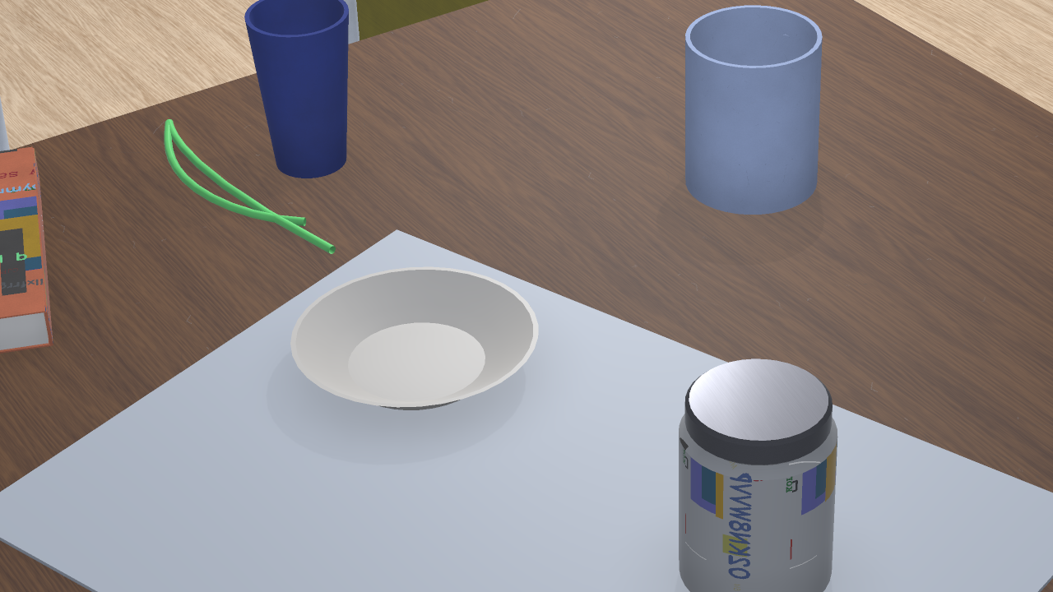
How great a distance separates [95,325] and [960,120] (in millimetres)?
599

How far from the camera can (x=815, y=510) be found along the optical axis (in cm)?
116.9

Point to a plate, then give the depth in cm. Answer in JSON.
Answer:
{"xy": [414, 337], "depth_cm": 141.6}

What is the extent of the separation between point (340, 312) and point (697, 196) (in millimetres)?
266

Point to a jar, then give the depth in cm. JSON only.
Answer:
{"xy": [757, 480], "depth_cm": 114.6}

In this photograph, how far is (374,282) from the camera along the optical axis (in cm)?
143.6

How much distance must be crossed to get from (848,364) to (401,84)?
0.455 meters

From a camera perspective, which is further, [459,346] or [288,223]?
[288,223]

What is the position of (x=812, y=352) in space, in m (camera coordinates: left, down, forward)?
(-0.168, 0.033, 1.399)

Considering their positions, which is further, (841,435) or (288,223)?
(288,223)

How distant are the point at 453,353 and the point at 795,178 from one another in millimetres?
272

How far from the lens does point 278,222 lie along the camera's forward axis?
5.042ft

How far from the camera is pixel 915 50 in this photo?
5.603 feet

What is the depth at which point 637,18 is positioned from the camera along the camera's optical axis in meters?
1.766

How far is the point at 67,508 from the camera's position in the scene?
4.256 ft

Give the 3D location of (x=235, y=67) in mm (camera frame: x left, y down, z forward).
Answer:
(373, -293, 3058)

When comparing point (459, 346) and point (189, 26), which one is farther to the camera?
point (189, 26)

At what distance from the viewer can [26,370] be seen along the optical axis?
4.637ft

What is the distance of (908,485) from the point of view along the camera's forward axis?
1.287 m
